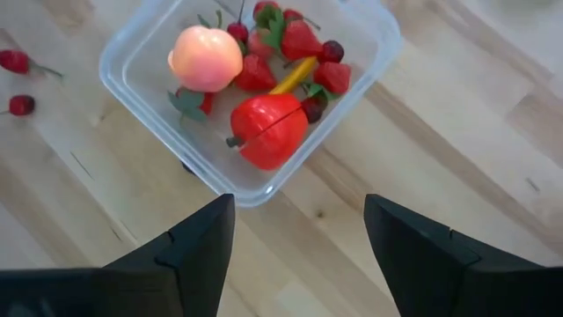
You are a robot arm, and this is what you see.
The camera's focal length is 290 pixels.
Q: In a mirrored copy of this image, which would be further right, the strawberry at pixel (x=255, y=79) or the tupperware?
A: The strawberry
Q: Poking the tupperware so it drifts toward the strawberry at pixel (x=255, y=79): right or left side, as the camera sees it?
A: Right
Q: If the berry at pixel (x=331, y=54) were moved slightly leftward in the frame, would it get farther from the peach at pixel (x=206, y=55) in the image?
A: No
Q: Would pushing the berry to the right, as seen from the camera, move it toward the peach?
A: No
